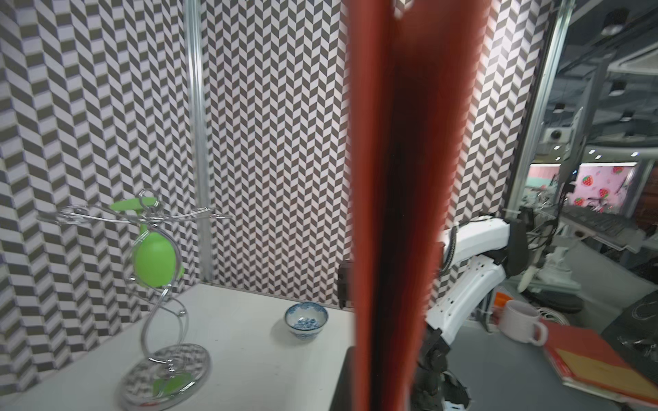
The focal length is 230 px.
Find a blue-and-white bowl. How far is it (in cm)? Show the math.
Pixel: (307, 315)
Opposite edges: (291, 332), (319, 305)
Apparent span = √((319 - 291)² + (332 - 305)²) = 39 px
True span ≈ 11.3 cm
Depth = focal length × true span / apparent span = 230 × 11.3 / 39 = 66.6 cm
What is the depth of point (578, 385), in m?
0.552
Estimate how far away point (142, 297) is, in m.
0.648
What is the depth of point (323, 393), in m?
0.487
